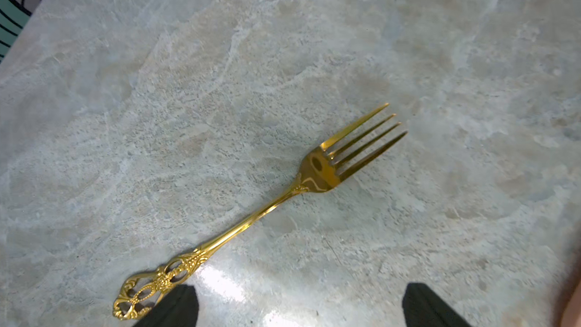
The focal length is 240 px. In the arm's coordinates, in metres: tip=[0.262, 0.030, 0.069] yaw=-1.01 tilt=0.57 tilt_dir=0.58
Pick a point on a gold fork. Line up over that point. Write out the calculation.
Gold fork: at (322, 173)
Where the gripper would land: (301, 249)
Gap right in the picture ≈ 0.013 m
Gap up in the picture ≈ 0.045 m
Picture right, in the arm's axes = (cos(yaw), sin(yaw)) = (cos(-1.01), sin(-1.01)) = (0.532, -0.847)
Picture up, in the arm's axes = (-sin(yaw), cos(yaw)) = (0.847, 0.532)
Move = gap right * picture right + gap up * picture up = 0.013 * (0.532, -0.847) + 0.045 * (0.847, 0.532) = (0.045, 0.013) m
Goal = tip + move = (0.262, 0.030) + (0.045, 0.013) = (0.307, 0.043) m
Length of the move = sqrt(0.045^2 + 0.013^2) = 0.047 m
Lined up already (within 0.02 m)? 0.047 >= 0.02, so no
